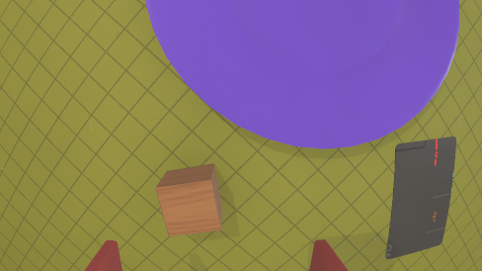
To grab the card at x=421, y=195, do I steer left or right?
right
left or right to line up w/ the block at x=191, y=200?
left
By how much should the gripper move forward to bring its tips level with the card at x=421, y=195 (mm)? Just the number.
57
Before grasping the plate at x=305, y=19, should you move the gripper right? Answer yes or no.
Yes.
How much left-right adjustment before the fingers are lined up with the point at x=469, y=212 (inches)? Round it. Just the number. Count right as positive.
8
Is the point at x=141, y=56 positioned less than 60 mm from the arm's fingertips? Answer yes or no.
No.
